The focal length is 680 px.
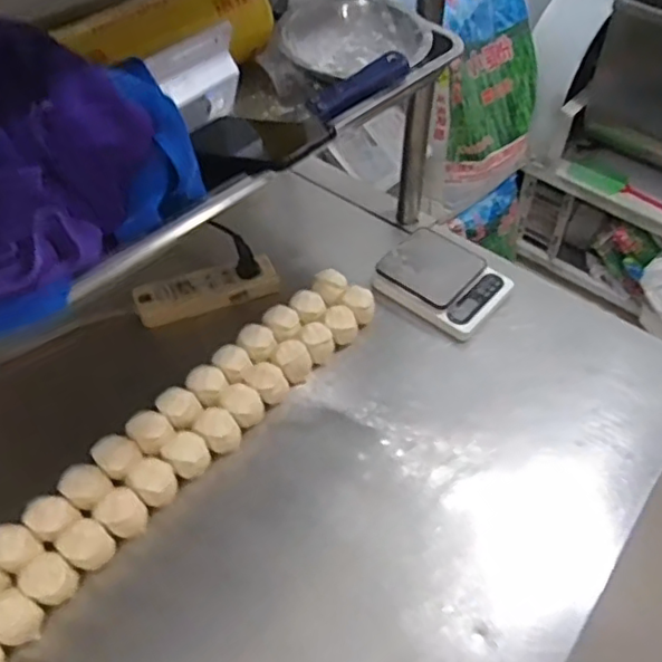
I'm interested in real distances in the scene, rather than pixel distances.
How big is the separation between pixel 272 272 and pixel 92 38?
15.22 inches

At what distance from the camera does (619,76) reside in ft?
5.241

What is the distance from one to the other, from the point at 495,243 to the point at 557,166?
305 millimetres

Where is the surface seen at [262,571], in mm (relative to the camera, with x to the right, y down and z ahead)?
(-67, 246, 716)

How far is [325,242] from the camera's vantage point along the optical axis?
46.23 inches

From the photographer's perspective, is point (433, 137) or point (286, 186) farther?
point (433, 137)

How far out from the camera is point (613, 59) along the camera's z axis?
5.199ft

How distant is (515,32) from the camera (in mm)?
1496

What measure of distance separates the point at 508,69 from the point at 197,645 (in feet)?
4.321

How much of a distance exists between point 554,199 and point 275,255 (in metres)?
0.966

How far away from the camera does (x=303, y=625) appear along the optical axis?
68.1 centimetres

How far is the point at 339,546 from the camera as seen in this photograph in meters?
0.721

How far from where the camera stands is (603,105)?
1.670 metres

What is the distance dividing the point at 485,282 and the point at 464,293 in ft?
0.136

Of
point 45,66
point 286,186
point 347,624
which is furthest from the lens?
point 286,186

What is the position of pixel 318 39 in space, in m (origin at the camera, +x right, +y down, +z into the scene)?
(-0.012, -0.334, 0.781)

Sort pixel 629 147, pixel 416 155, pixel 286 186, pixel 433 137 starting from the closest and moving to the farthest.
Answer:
pixel 416 155 < pixel 286 186 < pixel 433 137 < pixel 629 147

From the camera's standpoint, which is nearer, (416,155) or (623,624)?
(416,155)

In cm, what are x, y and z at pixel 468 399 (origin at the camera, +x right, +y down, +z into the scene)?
(17.3, 8.4, 83.5)

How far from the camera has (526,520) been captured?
734mm

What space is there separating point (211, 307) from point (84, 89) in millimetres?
425

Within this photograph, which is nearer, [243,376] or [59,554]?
[59,554]

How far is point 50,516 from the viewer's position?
72.5cm
